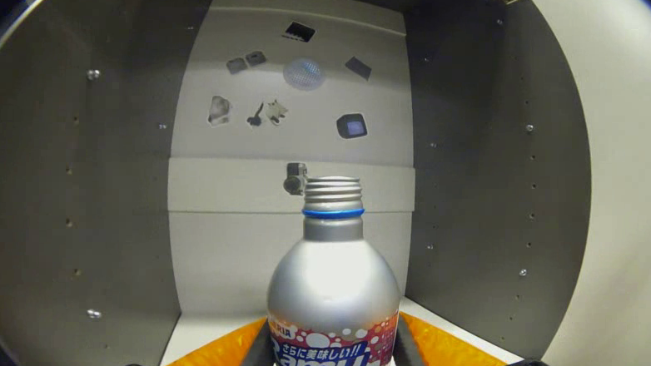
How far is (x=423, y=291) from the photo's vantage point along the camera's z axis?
0.351 metres

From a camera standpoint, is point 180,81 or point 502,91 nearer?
point 502,91

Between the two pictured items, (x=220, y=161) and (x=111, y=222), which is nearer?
(x=111, y=222)

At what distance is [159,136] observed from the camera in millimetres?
263

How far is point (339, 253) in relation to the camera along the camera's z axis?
10.5 cm

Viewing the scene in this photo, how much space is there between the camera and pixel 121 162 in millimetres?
178

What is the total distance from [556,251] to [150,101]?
0.428 metres

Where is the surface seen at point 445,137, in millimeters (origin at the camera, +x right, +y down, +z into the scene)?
(164, -73, 335)

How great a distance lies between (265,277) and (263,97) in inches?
11.07

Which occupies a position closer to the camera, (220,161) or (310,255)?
(310,255)

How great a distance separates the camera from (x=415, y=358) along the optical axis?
0.276 feet

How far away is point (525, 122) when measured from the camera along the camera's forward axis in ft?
0.686

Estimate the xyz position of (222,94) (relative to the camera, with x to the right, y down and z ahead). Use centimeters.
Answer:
(-14.2, -14.2, 33.3)

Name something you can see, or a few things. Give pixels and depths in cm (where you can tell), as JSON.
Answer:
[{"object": "white shelf", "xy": [428, 315]}, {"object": "silver bottle", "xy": [333, 296], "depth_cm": 9.3}, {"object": "door", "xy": [633, 187]}]

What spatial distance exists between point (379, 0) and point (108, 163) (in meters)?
0.509

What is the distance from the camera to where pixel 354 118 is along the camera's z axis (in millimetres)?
384

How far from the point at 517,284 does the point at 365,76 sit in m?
0.387

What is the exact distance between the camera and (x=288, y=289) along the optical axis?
0.099 metres
